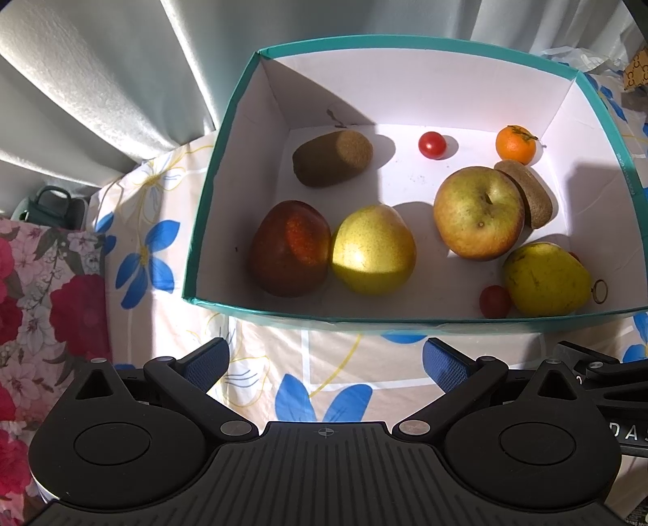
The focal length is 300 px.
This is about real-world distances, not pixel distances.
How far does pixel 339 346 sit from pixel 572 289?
179mm

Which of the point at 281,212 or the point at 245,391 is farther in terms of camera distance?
the point at 245,391

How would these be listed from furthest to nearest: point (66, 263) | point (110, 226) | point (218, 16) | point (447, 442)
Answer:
point (110, 226) → point (66, 263) → point (218, 16) → point (447, 442)

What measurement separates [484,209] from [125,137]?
1.176 ft

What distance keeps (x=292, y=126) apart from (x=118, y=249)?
24.5 cm

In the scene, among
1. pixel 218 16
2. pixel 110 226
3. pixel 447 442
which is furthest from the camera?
pixel 110 226

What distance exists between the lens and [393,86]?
0.747ft

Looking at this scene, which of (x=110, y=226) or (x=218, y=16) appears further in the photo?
(x=110, y=226)

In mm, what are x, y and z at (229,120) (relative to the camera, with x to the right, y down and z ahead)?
(-64, -99, 181)

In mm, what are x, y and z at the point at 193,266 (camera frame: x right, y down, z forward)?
(-70, 0, 152)

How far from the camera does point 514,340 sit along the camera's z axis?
0.205m

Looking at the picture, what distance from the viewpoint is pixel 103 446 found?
0.043 meters

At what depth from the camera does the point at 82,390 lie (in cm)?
6.4

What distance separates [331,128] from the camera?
0.287 m

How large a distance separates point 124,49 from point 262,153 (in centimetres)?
17.2

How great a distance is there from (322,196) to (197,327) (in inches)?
6.39

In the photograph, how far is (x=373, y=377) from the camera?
0.219 metres

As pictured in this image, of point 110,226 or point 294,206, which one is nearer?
point 294,206

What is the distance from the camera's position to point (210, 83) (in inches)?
9.71

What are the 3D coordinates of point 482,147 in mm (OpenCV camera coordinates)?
(158, -119, 255)

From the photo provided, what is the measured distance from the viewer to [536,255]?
17.2 cm

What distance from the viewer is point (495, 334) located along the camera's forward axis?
209 mm

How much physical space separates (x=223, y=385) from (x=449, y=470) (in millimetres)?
221
